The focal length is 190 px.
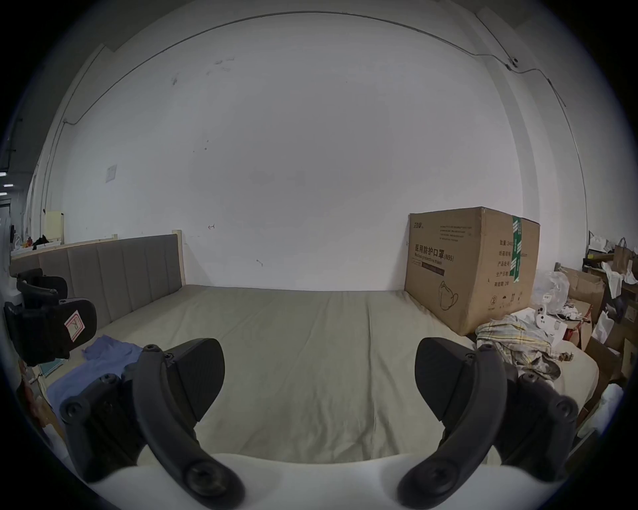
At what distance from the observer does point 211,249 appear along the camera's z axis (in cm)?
109.3

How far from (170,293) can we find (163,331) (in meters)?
0.528

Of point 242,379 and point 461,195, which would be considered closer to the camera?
point 242,379

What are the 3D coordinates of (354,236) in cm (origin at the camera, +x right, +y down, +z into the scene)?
(20.7, -11.1, 109.6)

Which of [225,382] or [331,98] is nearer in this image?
[225,382]

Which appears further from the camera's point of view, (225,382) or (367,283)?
(367,283)

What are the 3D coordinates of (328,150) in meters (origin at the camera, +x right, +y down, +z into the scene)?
(0.058, -0.626, 1.019)

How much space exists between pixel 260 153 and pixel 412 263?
1.149 metres

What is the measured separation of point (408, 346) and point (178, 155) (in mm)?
1730

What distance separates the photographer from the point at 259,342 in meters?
0.567

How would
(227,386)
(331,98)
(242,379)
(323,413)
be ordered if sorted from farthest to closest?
(331,98) > (242,379) > (227,386) > (323,413)

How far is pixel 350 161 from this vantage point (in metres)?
1.030

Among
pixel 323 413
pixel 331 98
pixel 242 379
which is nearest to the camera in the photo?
pixel 323 413

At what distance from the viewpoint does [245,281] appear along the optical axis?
112.4 centimetres

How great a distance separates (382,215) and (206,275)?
3.916 feet

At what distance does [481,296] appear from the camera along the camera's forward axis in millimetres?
531

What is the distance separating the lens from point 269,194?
1054 mm

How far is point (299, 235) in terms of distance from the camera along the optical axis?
109.0cm

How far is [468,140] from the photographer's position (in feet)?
3.134

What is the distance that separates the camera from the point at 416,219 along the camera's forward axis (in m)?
1.014

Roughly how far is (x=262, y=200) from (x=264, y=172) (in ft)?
0.568

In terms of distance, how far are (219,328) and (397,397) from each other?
0.630m

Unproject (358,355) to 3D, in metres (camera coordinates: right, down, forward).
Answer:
(0.120, 0.303, 0.513)
